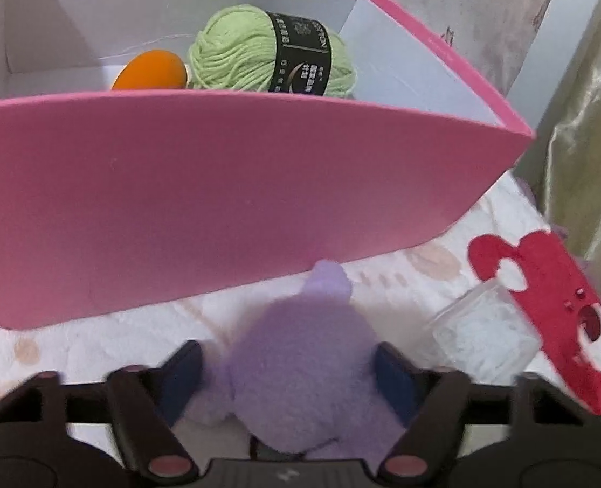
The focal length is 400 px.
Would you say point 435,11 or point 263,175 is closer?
point 263,175

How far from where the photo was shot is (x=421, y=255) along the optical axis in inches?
11.09

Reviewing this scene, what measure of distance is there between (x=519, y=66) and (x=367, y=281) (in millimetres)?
476

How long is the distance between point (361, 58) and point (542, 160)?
1.488ft

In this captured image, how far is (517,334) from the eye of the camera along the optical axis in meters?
0.23

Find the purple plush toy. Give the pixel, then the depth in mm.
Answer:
(303, 382), 143 mm

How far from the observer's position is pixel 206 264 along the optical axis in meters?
0.17

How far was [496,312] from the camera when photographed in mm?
238

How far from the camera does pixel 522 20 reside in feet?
1.39

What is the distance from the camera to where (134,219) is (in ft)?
0.40

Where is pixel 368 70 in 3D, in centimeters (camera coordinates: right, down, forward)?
(5.9, -14.8, 32.0)

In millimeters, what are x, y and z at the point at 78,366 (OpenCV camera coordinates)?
(-94, 52, 147)

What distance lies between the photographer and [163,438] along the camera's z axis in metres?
0.07

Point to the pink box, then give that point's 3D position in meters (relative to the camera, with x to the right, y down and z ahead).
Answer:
(201,193), at (-0.032, -0.016, 0.126)

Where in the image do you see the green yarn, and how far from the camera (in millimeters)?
(271, 58), 236 millimeters

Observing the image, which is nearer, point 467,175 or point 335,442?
point 335,442

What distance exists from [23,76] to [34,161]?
213 millimetres

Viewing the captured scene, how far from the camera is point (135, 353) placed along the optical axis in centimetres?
16.2

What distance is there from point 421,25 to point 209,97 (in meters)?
0.25

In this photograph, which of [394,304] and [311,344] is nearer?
[311,344]
